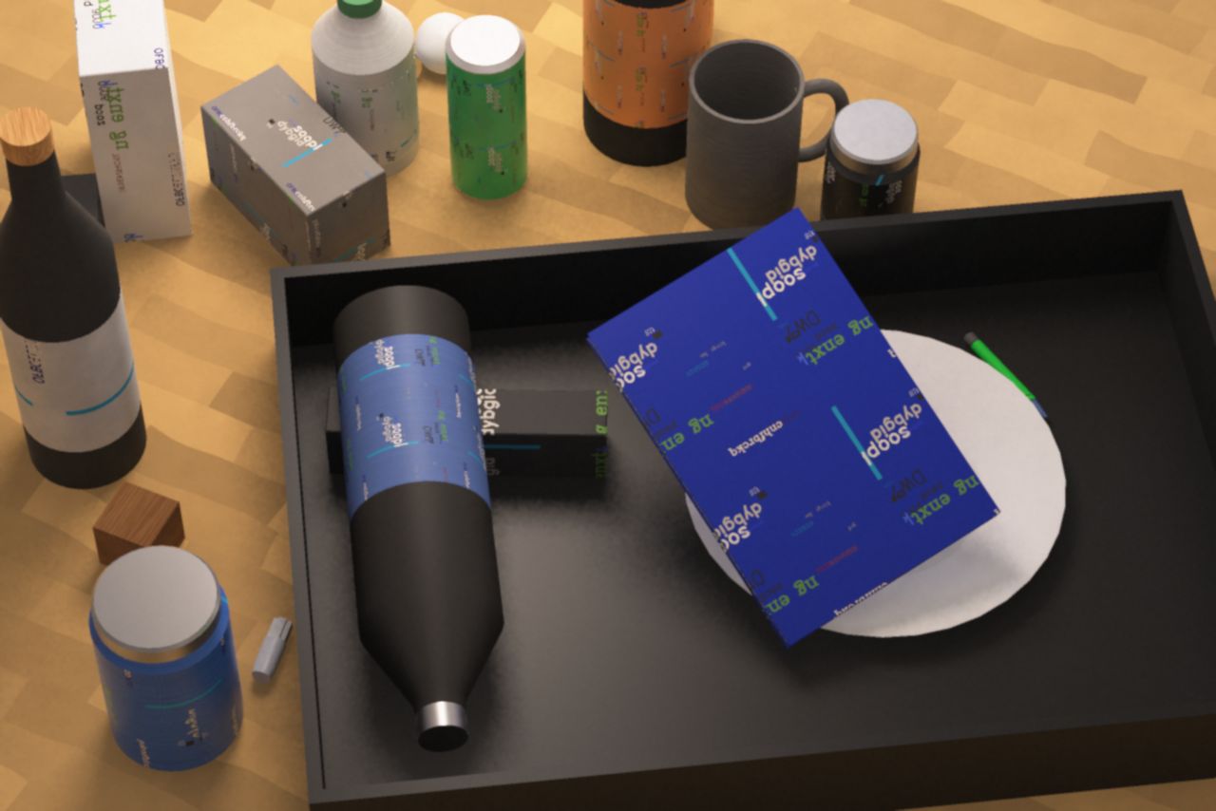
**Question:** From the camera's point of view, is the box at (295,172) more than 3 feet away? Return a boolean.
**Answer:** true

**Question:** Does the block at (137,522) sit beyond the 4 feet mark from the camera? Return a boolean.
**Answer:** true

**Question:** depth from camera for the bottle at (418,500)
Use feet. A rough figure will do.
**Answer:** 6

